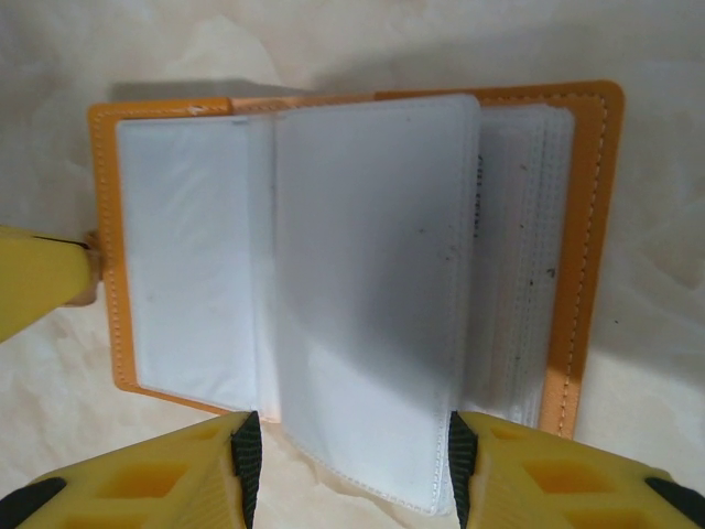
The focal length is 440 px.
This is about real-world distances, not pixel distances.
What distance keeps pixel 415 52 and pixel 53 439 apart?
23.9 cm

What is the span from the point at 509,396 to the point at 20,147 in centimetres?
20.6

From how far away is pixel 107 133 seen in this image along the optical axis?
14.1cm

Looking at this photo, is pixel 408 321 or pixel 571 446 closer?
pixel 571 446

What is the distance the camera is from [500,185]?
90 mm

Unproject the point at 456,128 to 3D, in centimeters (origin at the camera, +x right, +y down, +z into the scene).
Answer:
(2.0, -2.7, 8.4)

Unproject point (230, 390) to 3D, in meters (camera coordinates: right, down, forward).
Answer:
(-0.040, 0.040, 0.143)

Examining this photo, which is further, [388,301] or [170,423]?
[170,423]

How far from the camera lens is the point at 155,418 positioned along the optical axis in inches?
7.07

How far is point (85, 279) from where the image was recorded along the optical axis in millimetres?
150

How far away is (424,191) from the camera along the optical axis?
0.292ft

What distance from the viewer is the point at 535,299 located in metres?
0.100

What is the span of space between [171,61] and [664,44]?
0.135m

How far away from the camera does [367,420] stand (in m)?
0.107

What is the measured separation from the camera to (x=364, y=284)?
101 mm

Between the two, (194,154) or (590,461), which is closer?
(590,461)
